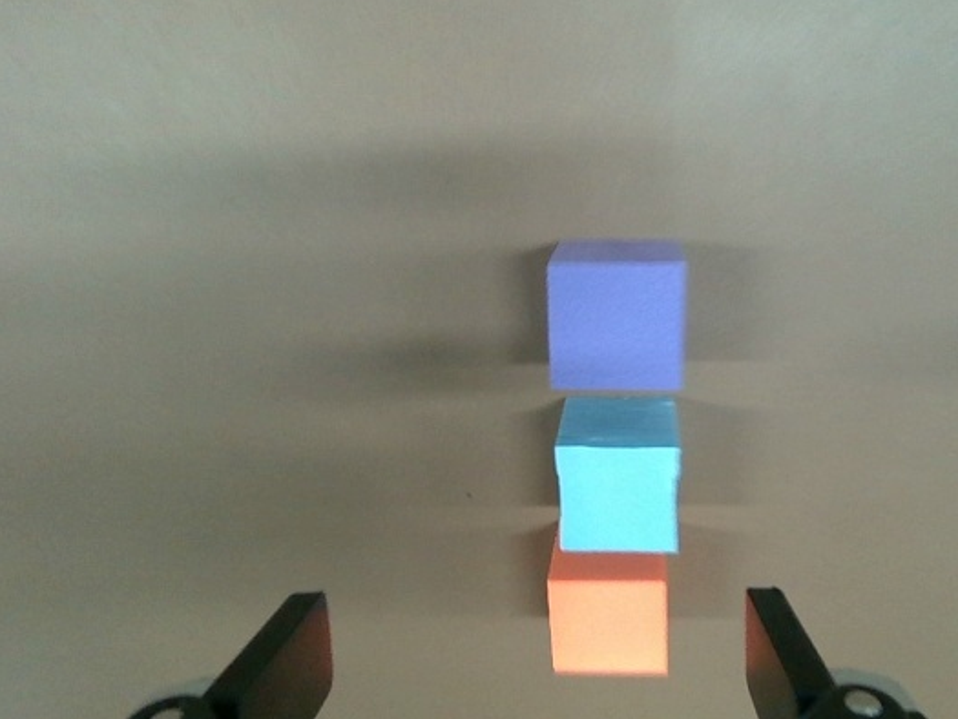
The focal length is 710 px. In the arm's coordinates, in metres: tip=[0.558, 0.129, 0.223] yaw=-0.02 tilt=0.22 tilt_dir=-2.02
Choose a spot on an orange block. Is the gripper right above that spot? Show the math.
Orange block: at (608, 625)
Spot straight below the gripper: (590, 362)
Gap right in the picture ≈ 0.008 m
Gap up in the picture ≈ -0.147 m
Picture right, in the arm's axes = (cos(yaw), sin(yaw)) = (cos(-0.02), sin(-0.02)) = (1.000, -0.020)
Picture up, in the arm's axes = (-sin(yaw), cos(yaw)) = (0.020, 1.000)
Move = gap right × picture right + gap up × picture up = 0.008 × (1.000, -0.020) + (-0.147) × (0.020, 1.000) = (0.005, -0.147) m
Goal = tip + move = (0.558, 0.129) + (0.005, -0.147) = (0.563, -0.018) m
Length of the move = √(0.005² + (-0.147)²) = 0.147 m
Lined up (within 0.02 m)? 0.147 ≥ 0.02, so no
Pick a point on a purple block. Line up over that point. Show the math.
Purple block: at (619, 314)
Spot straight below the gripper: (590, 362)
Gap right in the picture ≈ 0.013 m
Gap up in the picture ≈ 0.023 m
Picture right, in the arm's axes = (cos(yaw), sin(yaw)) = (cos(-0.02), sin(-0.02)) = (1.000, -0.020)
Picture up, in the arm's axes = (-sin(yaw), cos(yaw)) = (0.020, 1.000)
Move = gap right × picture right + gap up × picture up = 0.013 × (1.000, -0.020) + 0.023 × (0.020, 1.000) = (0.013, 0.023) m
Goal = tip + move = (0.558, 0.129) + (0.013, 0.023) = (0.571, 0.152) m
Length of the move = √(0.013² + 0.023²) = 0.026 m
Lined up already (within 0.02 m)? 0.026 ≥ 0.02, so no
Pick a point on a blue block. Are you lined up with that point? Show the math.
Blue block: at (619, 475)
Spot straight below the gripper: (590, 362)
Gap right in the picture ≈ 0.013 m
Gap up in the picture ≈ -0.058 m
Picture right, in the arm's axes = (cos(yaw), sin(yaw)) = (cos(-0.02), sin(-0.02)) = (1.000, -0.020)
Picture up, in the arm's axes = (-sin(yaw), cos(yaw)) = (0.020, 1.000)
Move = gap right × picture right + gap up × picture up = 0.013 × (1.000, -0.020) + (-0.058) × (0.020, 1.000) = (0.012, -0.058) m
Goal = tip + move = (0.558, 0.129) + (0.012, -0.058) = (0.570, 0.071) m
Length of the move = √(0.012² + (-0.058)²) = 0.059 m
Lined up (within 0.02 m)? 0.059 ≥ 0.02, so no
